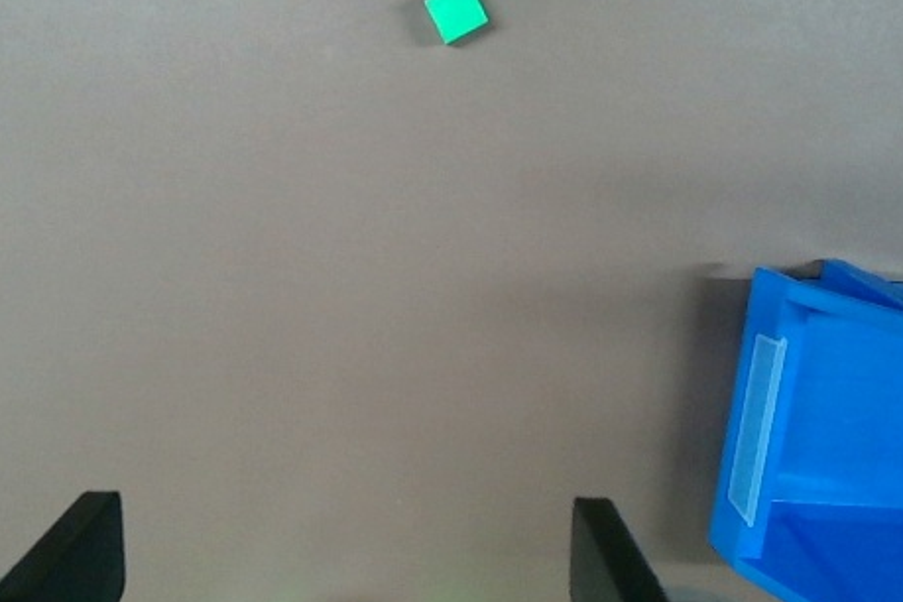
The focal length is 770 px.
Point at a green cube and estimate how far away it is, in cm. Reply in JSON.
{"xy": [457, 12], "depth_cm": 54.6}
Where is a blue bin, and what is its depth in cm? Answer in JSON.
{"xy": [868, 504], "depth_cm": 64.2}
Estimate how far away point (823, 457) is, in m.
0.633
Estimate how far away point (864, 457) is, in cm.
63.1
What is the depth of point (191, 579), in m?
0.702
